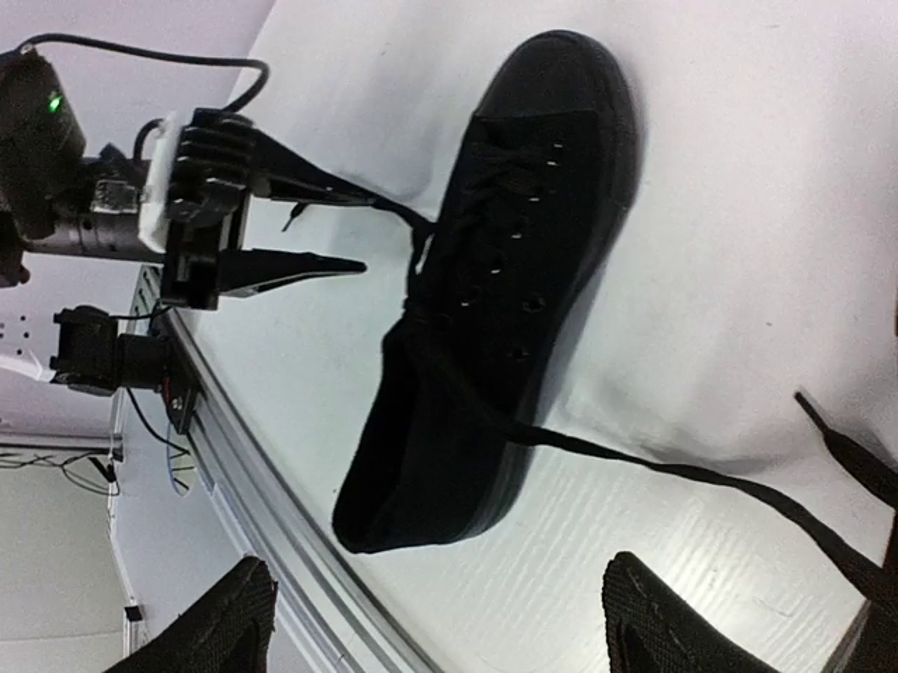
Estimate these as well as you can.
**camera to the black shoe @ (540, 189) distance pls
In cm, please.**
It's about 17.7 cm away.

**Estimate how far the black shoe @ (540, 189) sits to the left or right of the gripper tips. In cm, please.**
That's 3.7 cm right.

**Using the camera on my hand, how far up or down is the black shoe @ (540, 189) from where I point, in cm?**
It's 5.9 cm up.

